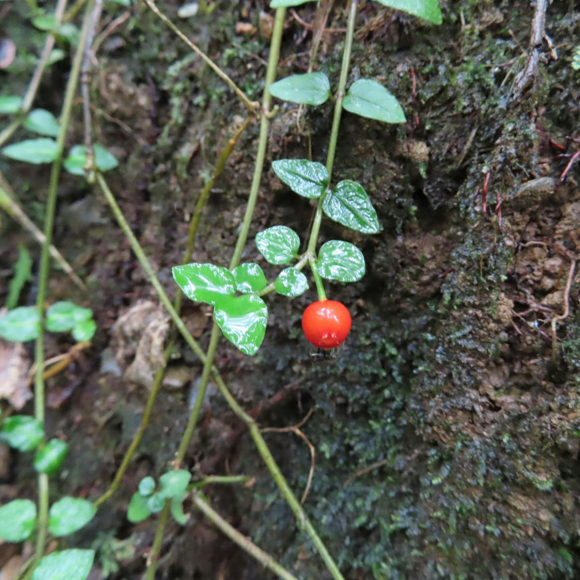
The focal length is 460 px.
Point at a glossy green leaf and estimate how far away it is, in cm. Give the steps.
Position in the image: (373, 102)
Edges: (348, 91), (406, 119)
Size in the image = √((406 - 348)² + (119 - 91)²) = 64 px
Physical size ≈ 1.3 cm
Depth = focal length × physical size / size in the image = 460 × 1.3 / 64 = 9.3 cm
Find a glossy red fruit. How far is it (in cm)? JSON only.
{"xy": [326, 323], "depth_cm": 7.5}
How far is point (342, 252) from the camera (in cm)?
8.3
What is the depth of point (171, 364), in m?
0.129
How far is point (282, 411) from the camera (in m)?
0.122
